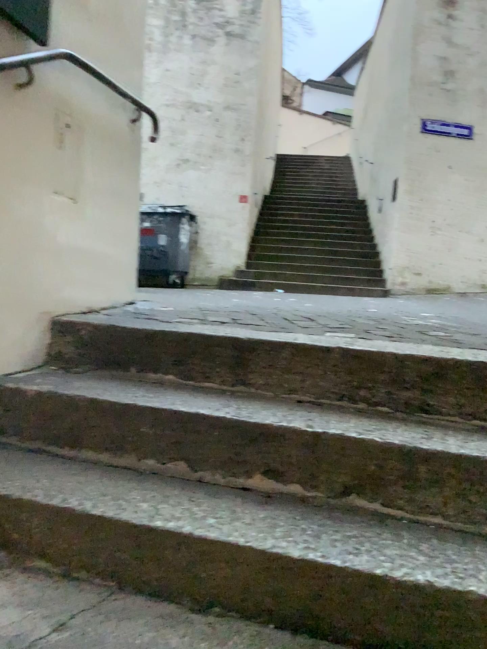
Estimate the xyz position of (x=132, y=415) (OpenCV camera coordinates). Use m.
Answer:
(-0.29, 0.26, 1.41)

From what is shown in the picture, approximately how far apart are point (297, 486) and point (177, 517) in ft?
1.01

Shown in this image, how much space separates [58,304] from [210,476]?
37.4 inches

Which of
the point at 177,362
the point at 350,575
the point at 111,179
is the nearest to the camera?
the point at 350,575

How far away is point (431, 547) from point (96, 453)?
33.5 inches

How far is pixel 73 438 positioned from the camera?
4.76 feet

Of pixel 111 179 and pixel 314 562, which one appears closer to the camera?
pixel 314 562

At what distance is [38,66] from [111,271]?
0.87m

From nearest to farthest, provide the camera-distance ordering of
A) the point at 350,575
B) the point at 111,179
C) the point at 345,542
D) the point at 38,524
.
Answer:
the point at 350,575 → the point at 345,542 → the point at 38,524 → the point at 111,179

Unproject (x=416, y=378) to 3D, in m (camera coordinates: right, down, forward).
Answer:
(0.48, 0.17, 1.48)

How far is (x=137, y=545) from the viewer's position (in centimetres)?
111

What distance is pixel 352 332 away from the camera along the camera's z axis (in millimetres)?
1858

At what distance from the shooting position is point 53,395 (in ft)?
4.83

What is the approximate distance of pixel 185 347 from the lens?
1.66m

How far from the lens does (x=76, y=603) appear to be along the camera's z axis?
41.7 inches

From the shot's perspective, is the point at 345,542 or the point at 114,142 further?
the point at 114,142

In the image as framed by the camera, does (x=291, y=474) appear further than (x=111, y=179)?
No

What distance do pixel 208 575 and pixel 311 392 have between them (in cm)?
63

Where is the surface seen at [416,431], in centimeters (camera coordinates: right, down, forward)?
(43, 28, 132)

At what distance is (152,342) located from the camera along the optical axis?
1688mm

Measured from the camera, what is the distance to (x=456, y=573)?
39.6 inches

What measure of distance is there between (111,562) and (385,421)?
0.74 m

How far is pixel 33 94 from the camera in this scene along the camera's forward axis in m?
1.76
